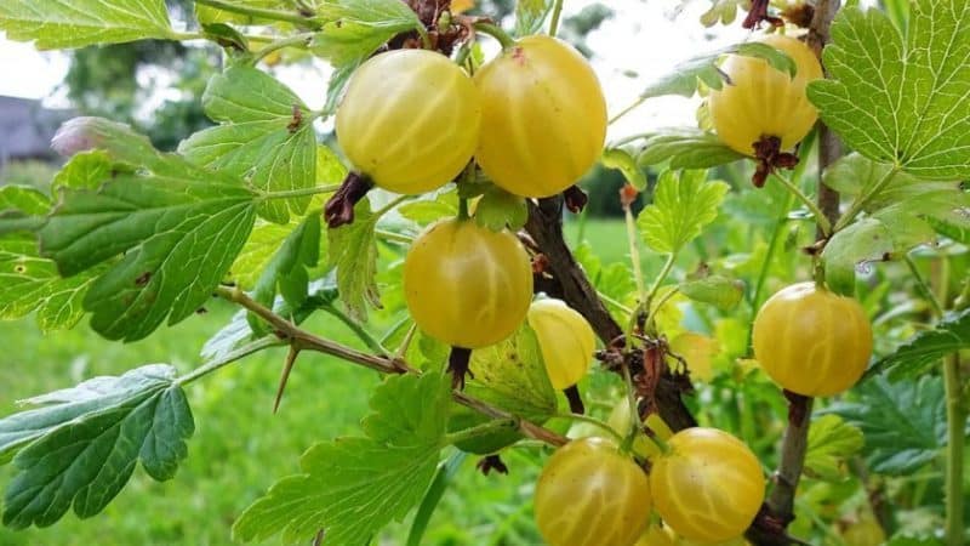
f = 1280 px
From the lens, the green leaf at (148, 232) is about 6.7 in away.
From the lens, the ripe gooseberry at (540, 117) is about 6.5 in away.
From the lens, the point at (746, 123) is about 8.0 in away.
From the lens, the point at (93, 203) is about 6.5 in away.
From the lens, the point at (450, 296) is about 6.9 in away.
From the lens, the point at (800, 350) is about 7.9 in away.
